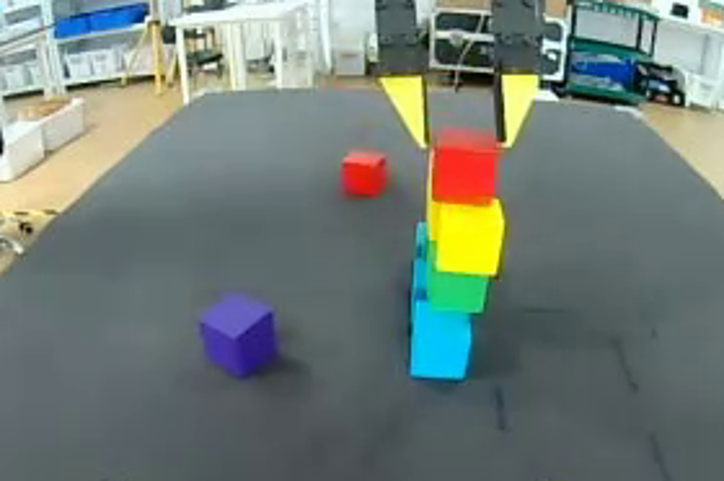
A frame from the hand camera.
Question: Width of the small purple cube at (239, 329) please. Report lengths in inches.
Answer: Approximately 1.6 in.

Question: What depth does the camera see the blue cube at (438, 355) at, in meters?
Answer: Approximately 0.287 m.

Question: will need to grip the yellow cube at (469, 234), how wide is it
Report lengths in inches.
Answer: Approximately 1.4 in.

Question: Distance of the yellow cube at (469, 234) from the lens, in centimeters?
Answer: Approximately 25.8 cm.

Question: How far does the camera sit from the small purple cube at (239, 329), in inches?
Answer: Approximately 11.1 in.

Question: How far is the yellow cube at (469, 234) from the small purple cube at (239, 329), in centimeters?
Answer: Approximately 12.7 cm.

